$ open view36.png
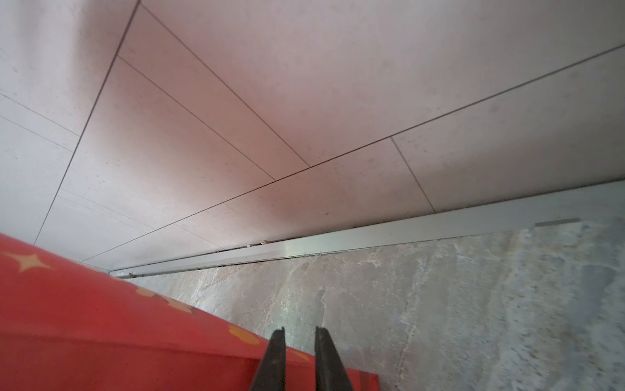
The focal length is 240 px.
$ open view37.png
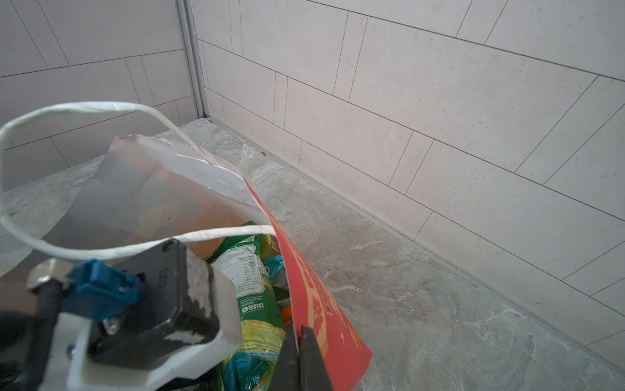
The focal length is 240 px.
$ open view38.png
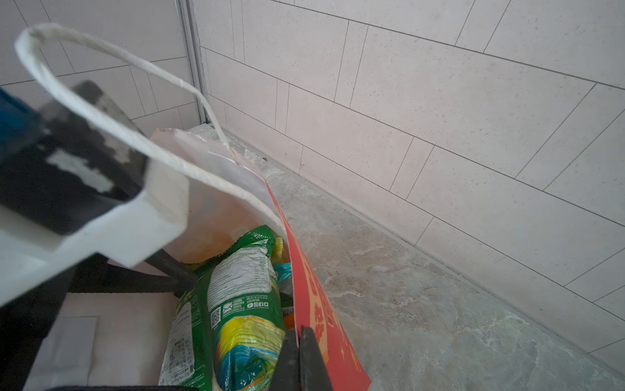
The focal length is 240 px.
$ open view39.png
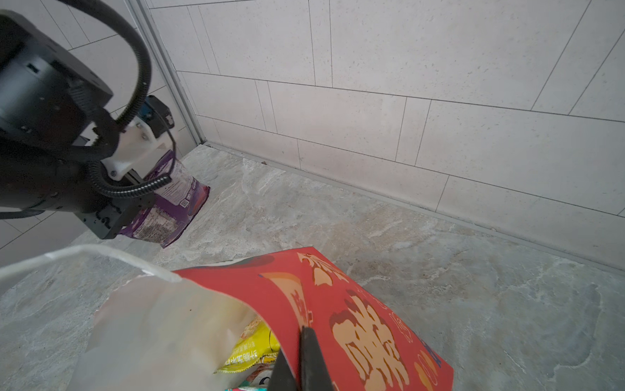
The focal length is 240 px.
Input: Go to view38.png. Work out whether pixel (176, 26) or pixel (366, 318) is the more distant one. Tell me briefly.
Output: It would be pixel (176, 26).
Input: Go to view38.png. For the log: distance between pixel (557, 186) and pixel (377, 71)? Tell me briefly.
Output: Best guess: 30.9 centimeters.
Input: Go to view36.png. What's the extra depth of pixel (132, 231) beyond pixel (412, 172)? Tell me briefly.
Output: My estimate is 20.1 centimeters.
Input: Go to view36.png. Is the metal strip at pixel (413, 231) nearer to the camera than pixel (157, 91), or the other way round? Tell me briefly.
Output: I'd say pixel (157, 91).
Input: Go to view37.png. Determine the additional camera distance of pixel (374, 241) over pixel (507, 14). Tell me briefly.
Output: I'd say 18.5 centimeters.
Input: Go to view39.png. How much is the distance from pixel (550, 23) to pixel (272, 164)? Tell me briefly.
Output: It comes to 53.8 centimeters.
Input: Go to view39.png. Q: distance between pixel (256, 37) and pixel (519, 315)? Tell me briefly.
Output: Estimated: 62.3 centimeters.
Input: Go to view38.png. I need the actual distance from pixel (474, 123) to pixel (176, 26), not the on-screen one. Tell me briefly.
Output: Roughly 73.2 centimeters.
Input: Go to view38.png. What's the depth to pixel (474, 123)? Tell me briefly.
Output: The depth is 38.4 centimeters.
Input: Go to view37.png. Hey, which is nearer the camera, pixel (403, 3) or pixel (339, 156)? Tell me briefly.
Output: Pixel (403, 3) is nearer the lens.
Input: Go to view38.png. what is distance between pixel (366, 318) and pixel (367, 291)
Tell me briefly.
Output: About 4.5 centimeters, straight-line.
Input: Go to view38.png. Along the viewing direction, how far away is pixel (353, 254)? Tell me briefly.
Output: Somewhere near 47.9 centimeters.
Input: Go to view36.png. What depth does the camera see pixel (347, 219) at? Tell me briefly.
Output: 22.5 centimeters.
